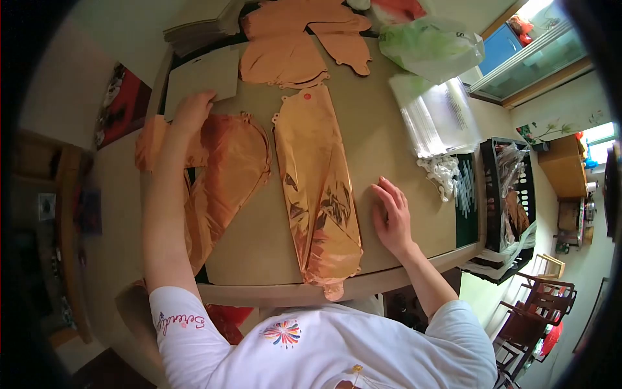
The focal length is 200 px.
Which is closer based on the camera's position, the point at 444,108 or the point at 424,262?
the point at 424,262

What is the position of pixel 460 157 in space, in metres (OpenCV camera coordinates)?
(0.387, -0.094, 0.425)

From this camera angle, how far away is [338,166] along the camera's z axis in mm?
383

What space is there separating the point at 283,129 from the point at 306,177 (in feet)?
0.35

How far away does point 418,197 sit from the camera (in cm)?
40.9

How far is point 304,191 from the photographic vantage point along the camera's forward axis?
0.38 m

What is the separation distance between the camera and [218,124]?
0.38 metres

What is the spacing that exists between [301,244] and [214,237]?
18.4 cm

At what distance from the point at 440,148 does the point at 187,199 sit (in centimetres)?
57.8

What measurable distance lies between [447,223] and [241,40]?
2.337 ft

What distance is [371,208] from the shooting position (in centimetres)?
38.5

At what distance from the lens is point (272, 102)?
1.261 feet

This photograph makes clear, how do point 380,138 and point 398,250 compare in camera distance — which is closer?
point 398,250

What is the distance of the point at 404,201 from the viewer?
1.187 ft

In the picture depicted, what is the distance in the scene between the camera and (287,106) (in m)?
0.38

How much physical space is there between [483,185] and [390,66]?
415 mm

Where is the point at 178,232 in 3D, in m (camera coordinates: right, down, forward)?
(-0.215, 0.062, 0.254)

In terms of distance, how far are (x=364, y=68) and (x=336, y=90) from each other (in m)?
0.10

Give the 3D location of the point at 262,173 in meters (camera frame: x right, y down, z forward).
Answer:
(-0.104, -0.037, 0.376)

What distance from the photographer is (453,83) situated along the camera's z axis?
0.40 m
